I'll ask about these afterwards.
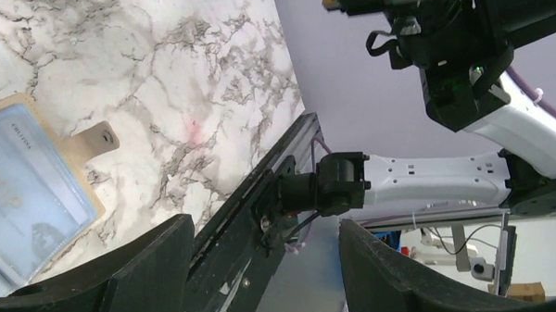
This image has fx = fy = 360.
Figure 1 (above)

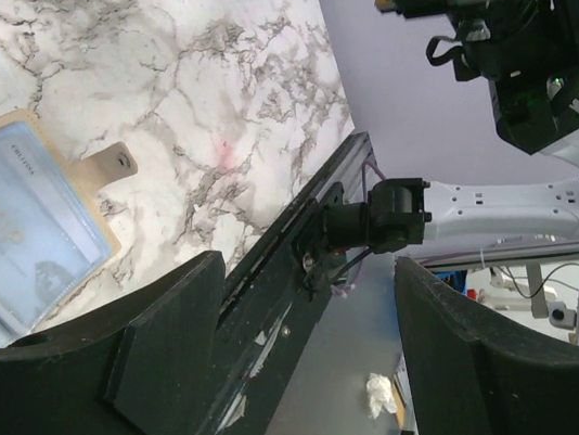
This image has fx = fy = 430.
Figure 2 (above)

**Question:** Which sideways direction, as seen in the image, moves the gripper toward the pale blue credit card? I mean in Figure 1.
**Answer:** Left.

